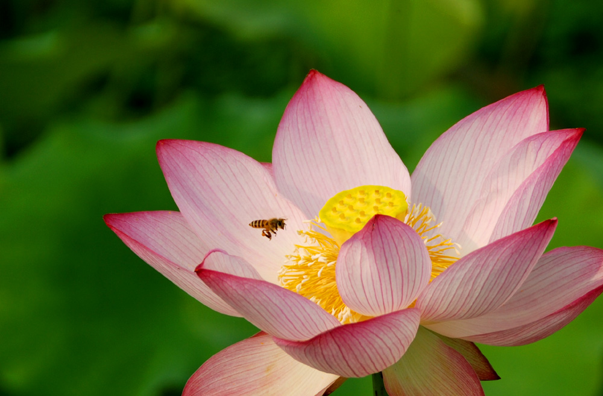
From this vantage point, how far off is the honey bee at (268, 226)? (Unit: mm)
about 366 mm
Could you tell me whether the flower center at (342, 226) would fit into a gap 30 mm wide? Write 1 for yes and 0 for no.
0
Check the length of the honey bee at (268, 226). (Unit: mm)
about 12 mm
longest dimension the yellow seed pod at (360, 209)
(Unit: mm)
about 32 mm
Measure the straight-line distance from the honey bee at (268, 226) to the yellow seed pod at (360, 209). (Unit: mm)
about 34 mm
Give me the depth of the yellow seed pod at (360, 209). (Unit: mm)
about 366 mm
